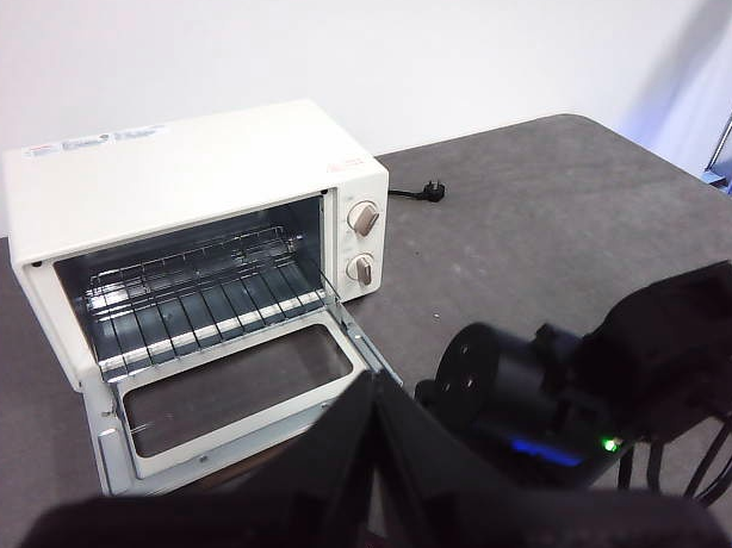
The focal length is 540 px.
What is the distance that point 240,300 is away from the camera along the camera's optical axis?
657mm

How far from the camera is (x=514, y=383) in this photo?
0.987ft

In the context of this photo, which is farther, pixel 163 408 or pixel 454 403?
pixel 163 408

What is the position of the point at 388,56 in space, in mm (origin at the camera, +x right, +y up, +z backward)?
(38, 370, -926)

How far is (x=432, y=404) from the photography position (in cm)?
35.6

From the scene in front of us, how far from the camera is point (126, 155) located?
0.583 m

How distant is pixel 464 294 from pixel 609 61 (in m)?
0.781

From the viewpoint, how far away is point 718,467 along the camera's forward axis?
0.545 m

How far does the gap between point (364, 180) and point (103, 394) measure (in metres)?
0.338

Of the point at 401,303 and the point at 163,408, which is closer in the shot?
the point at 163,408

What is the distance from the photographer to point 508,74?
1.076 m

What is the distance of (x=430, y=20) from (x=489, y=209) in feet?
1.096

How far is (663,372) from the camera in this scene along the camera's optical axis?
0.280 metres

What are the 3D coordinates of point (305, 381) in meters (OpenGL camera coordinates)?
(-0.069, -0.123, -0.617)

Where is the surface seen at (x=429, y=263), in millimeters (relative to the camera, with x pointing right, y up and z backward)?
(93, 15, -786)

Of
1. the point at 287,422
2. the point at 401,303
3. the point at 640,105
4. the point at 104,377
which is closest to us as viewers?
the point at 287,422

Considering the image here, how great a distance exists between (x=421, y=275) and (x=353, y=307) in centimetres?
11.7

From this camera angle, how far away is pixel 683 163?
162.3 centimetres

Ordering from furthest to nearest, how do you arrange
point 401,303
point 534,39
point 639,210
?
1. point 534,39
2. point 639,210
3. point 401,303

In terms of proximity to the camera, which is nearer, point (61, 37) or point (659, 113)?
point (61, 37)

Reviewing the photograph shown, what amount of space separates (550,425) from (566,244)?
0.582 meters

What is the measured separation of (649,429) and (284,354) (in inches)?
16.86

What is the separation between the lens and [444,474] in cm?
8.2
